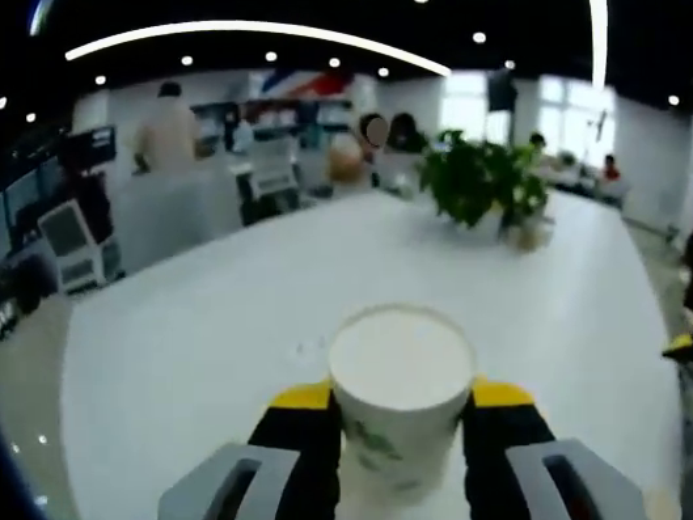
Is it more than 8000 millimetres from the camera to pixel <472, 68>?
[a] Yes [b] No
b

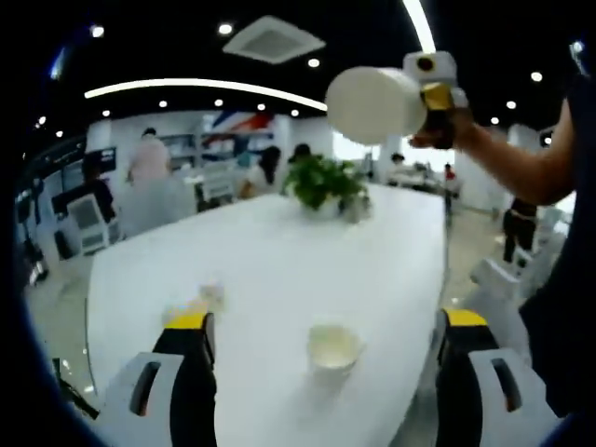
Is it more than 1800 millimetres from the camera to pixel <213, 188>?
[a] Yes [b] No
a

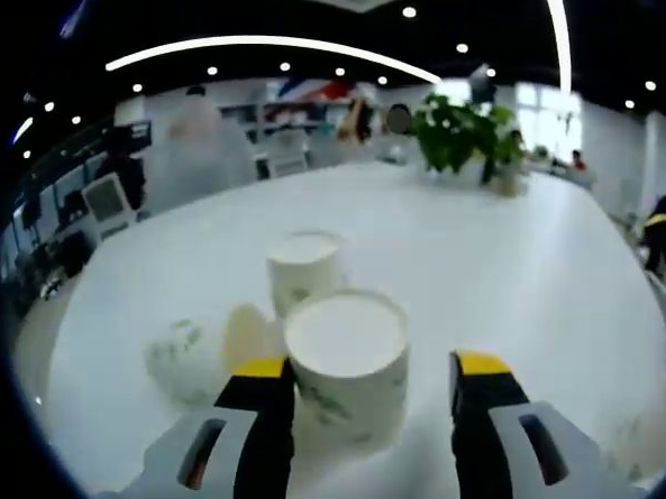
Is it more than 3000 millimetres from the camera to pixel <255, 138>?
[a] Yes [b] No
a

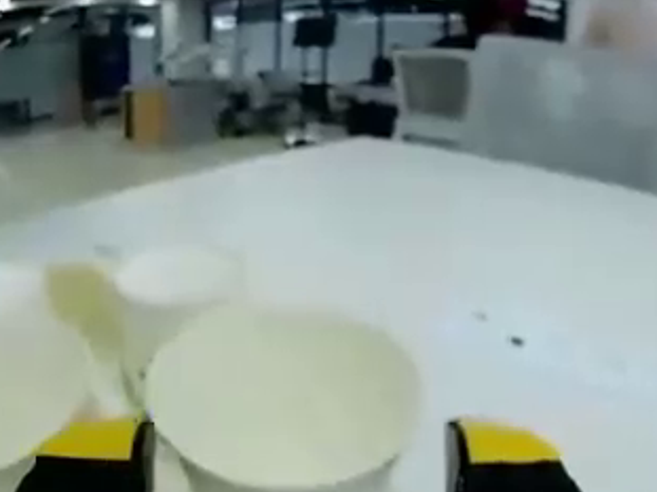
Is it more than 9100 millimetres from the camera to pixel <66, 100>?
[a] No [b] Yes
a

